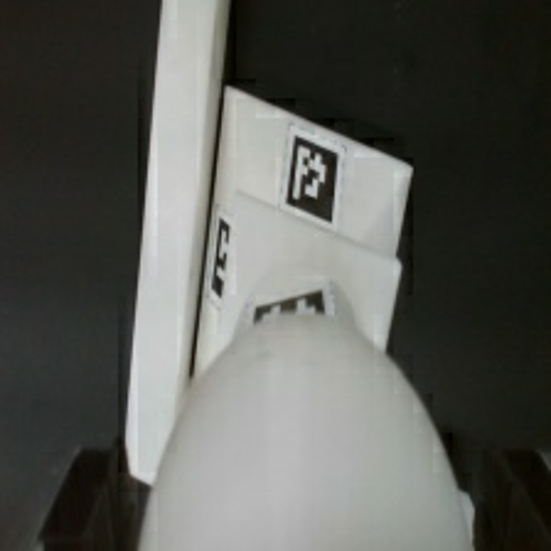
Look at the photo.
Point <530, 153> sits 18.0 centimetres from the camera.
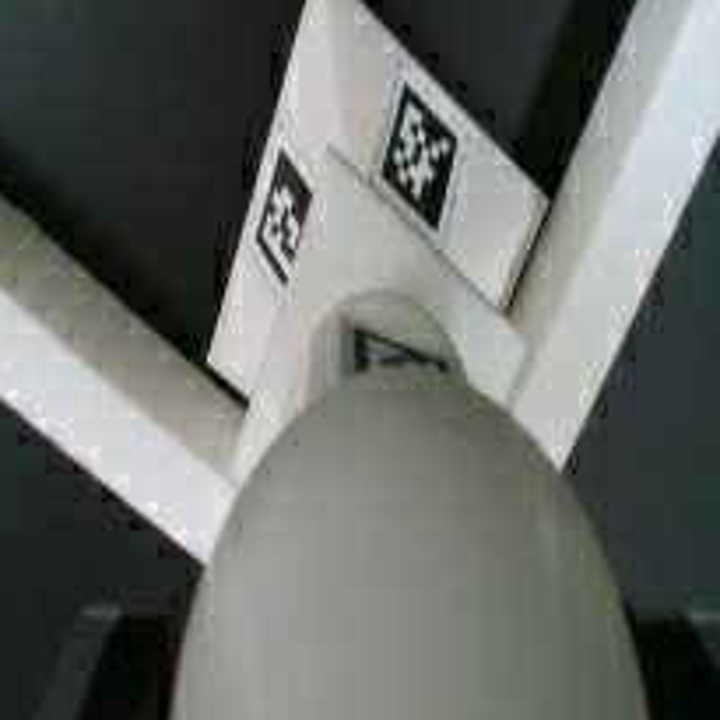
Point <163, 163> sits 18.8 centimetres from the camera.
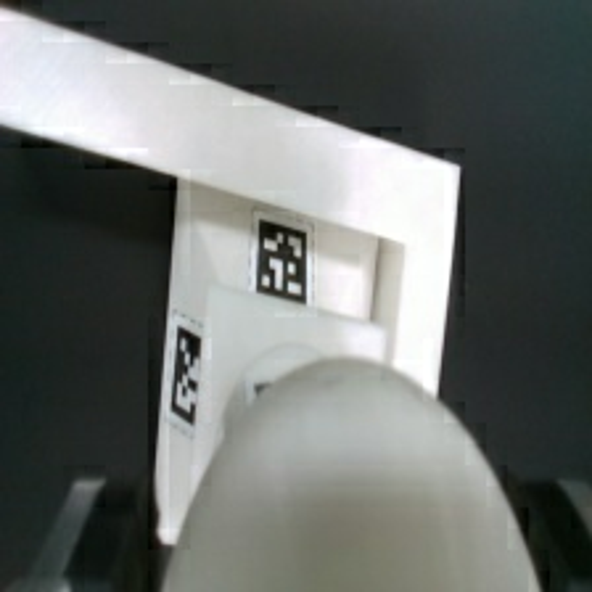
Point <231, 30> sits 17.3 centimetres from the camera.
